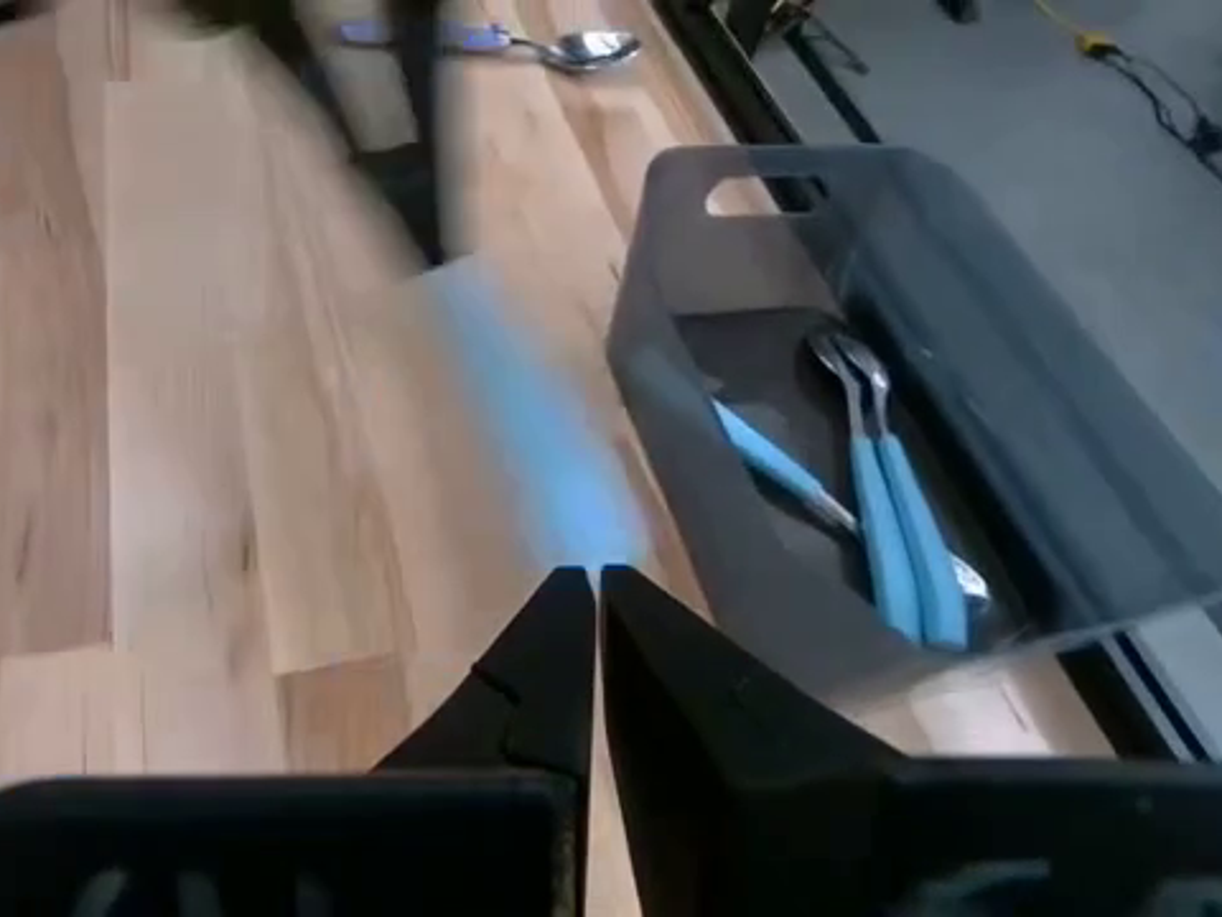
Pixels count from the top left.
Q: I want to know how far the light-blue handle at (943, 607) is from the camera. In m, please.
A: 0.285 metres
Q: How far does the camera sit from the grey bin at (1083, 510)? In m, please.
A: 0.293 metres
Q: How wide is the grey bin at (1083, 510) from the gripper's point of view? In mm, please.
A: 158 millimetres
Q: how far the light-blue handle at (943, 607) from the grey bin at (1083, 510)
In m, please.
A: 0.064 metres
